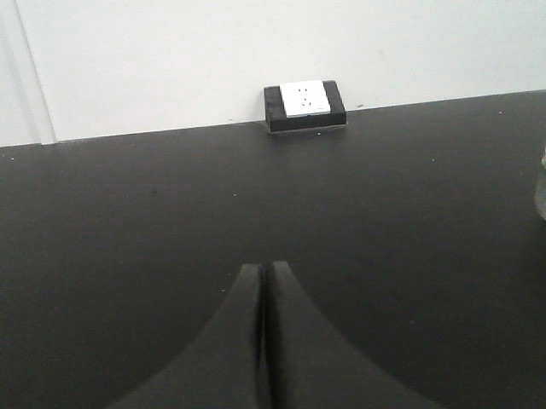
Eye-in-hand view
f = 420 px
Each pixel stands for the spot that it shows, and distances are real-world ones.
Pixel x=221, y=348 and pixel x=48, y=267 are 426 millimetres apart.
The real-world distance between pixel x=351, y=105 and pixel x=423, y=176 is approximately 357 millimetres.
Between pixel x=351, y=105 and pixel x=48, y=267, the nearer to the camera turns out to be pixel x=48, y=267.
In this photo, of pixel x=375, y=66 and pixel x=221, y=348, the one closer to the camera is pixel x=221, y=348.
Of pixel x=43, y=75 and pixel x=423, y=176, the more distant from the viewpoint is pixel x=43, y=75.
The estimated depth of pixel x=296, y=211 from the camera is 506 millimetres.
